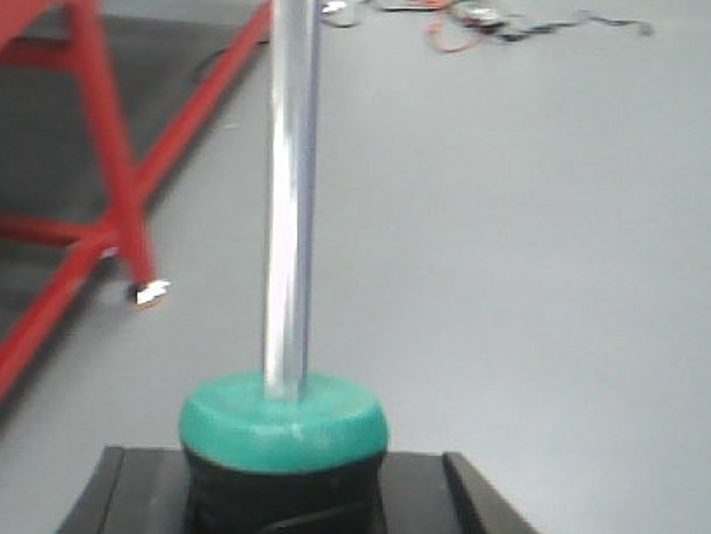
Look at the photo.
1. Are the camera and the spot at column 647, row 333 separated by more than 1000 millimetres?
Yep
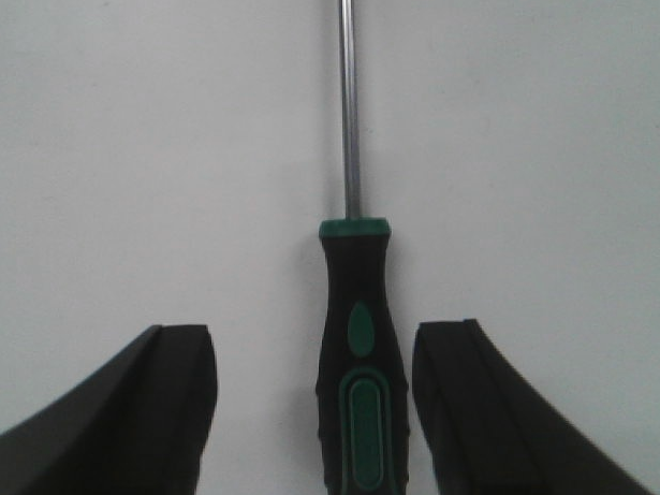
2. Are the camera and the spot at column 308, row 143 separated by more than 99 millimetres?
Yep
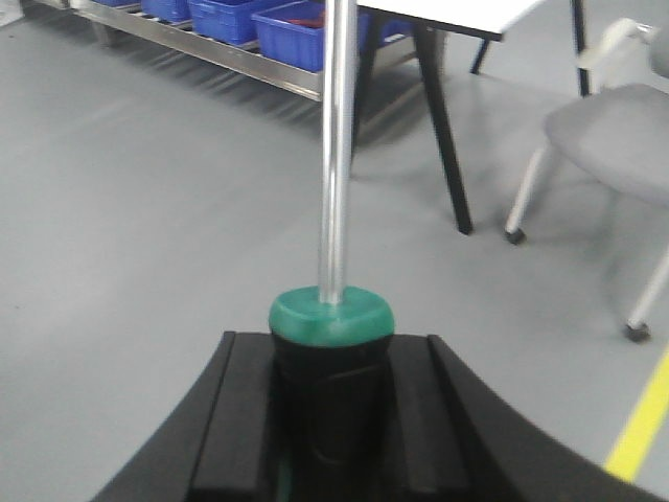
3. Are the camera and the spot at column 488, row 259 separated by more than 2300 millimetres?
Nope
